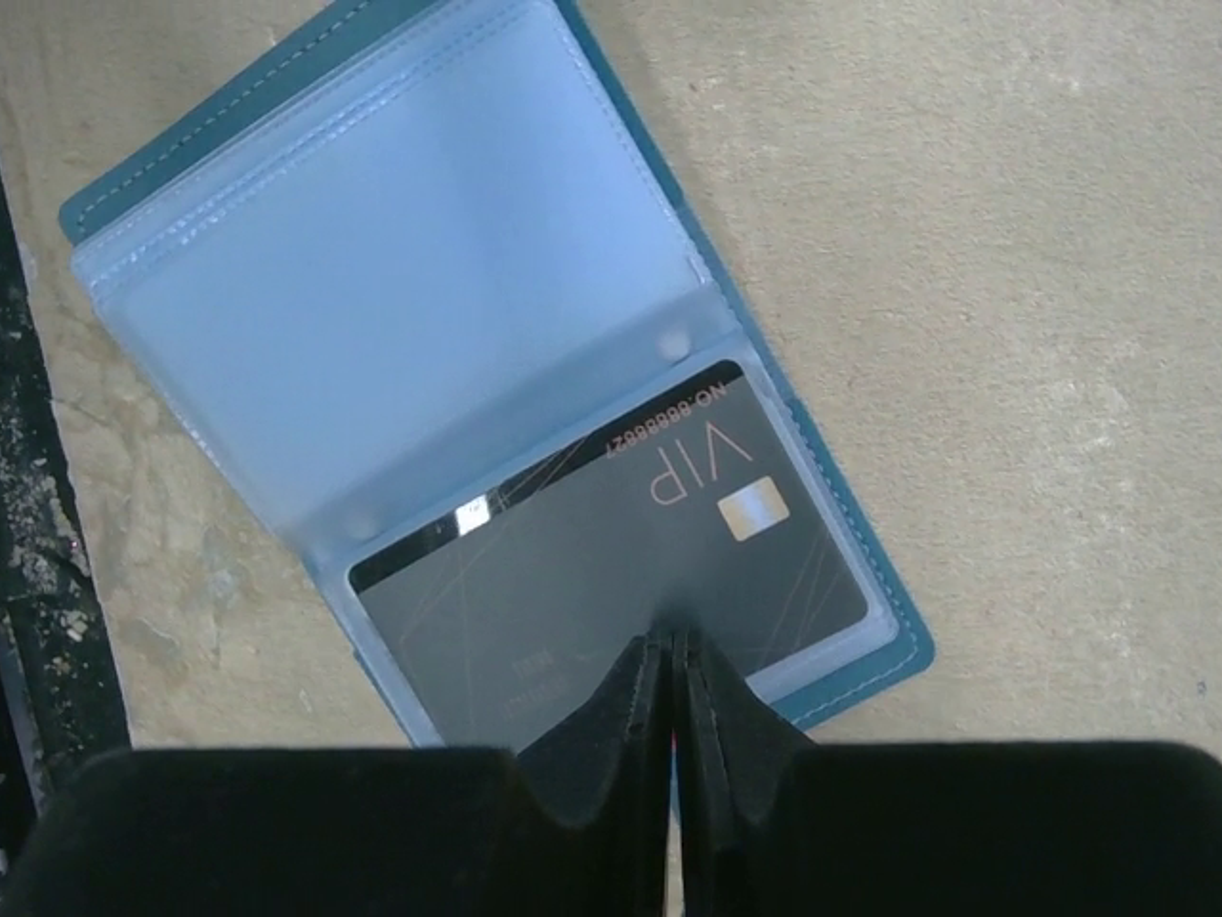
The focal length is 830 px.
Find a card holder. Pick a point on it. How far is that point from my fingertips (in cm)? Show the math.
Where the fingertips would meet: at (671, 672), depth ≈ 14.6 cm
Card holder: at (415, 285), depth ≈ 14.8 cm
Forward = object depth − fingertip depth = 14.8 − 14.6 = 0.2 cm
Right of the fingertips ≈ -4.6 cm
Down from the fingertips ≈ -6.9 cm
Straight-line distance = √(forward² + right² + down²) = √(0.2² + (-4.6)² + (-6.9)²) = 8.3 cm
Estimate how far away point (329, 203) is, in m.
0.143
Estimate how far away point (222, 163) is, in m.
0.139
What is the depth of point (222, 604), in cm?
17.6
